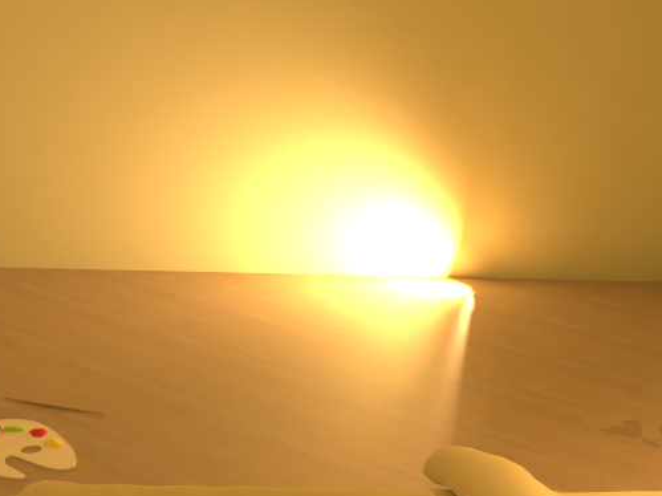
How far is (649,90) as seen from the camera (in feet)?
15.8

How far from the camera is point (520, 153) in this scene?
482 centimetres

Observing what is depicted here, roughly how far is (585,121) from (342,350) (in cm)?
155

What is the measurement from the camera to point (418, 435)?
3282 millimetres

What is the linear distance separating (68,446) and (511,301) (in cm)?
213

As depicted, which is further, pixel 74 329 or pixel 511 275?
pixel 511 275

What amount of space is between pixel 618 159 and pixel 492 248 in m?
0.60

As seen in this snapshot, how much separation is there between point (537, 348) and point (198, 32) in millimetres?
1725

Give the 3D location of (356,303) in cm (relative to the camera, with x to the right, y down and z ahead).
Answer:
(9, 21, 447)

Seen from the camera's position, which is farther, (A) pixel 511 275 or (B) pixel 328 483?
(A) pixel 511 275

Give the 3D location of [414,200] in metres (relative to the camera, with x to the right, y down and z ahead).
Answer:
(0.33, -0.19, 4.80)

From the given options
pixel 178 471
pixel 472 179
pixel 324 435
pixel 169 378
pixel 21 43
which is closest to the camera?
pixel 178 471

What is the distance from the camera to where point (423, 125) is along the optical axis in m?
4.73

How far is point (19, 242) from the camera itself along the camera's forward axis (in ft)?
15.1

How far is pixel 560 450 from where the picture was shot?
326cm

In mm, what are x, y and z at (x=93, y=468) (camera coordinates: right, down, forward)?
(-598, 559, 2910)

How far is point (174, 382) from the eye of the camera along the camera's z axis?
3533 millimetres

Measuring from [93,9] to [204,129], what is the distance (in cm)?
62

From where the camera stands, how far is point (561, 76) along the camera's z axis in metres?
4.76

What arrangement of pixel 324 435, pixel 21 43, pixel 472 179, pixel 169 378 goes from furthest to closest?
pixel 472 179 → pixel 21 43 → pixel 169 378 → pixel 324 435

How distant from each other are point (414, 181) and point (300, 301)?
0.73 m

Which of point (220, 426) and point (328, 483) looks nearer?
point (328, 483)

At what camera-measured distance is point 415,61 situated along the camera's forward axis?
4.66 m
